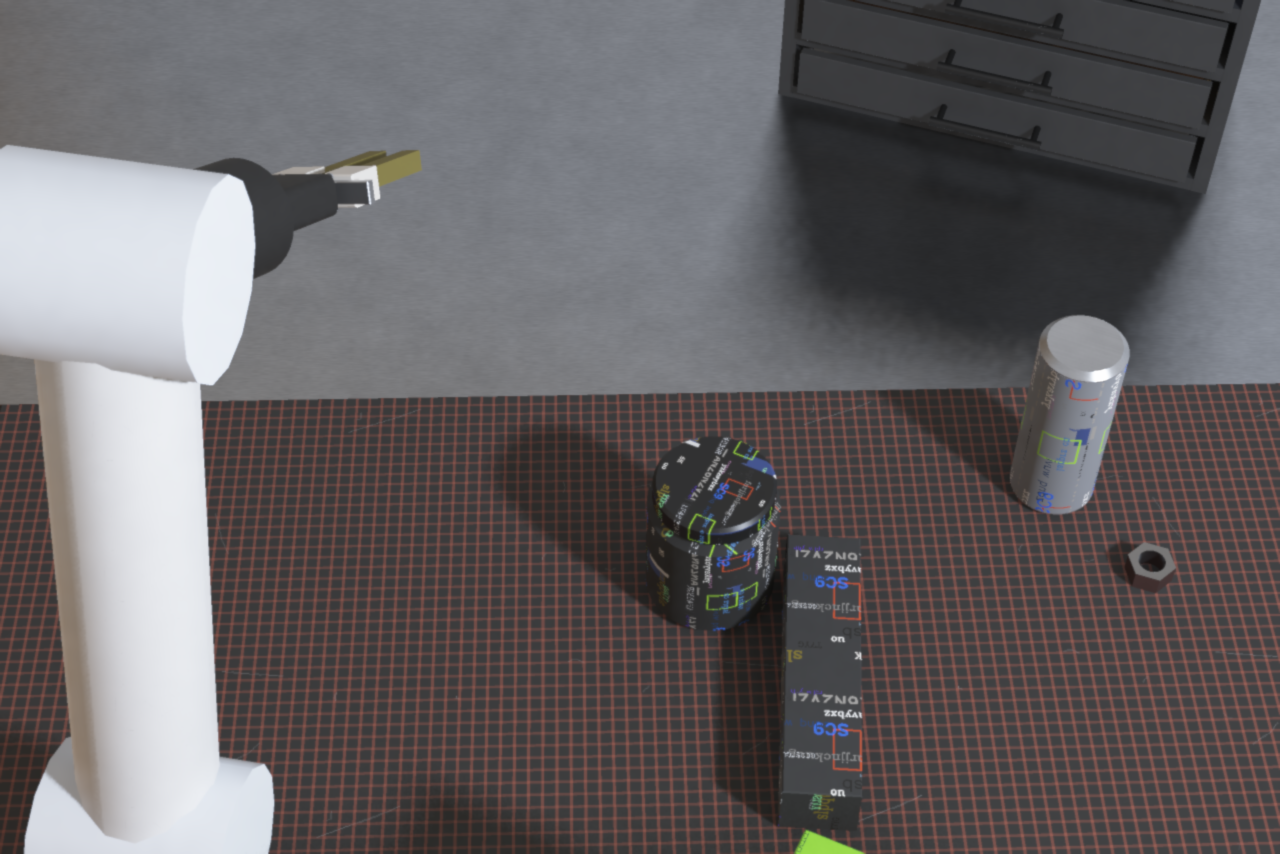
Distance of the box seen at (821,685) from the lens (feet)? Number only. 4.0
Compute the depth of the can seen at (1068,413) in camera coordinates. Report lengths in feet. Number only. 4.2
Compute the depth of the nut seen at (1153,558) in camera coordinates. Report lengths in feet. Number only. 4.3
Which is closer: the surface at (243,581), the surface at (853,329)? surface at (243,581)
Which has the larger depth value, the surface at (1094,444) or the surface at (1133,374)? surface at (1133,374)
Which of the jar seen at (712,533) and the surface at (591,328) is the camera farther from? surface at (591,328)
Is the separation between the surface at (783,477) and the camera under 10 feet? Yes
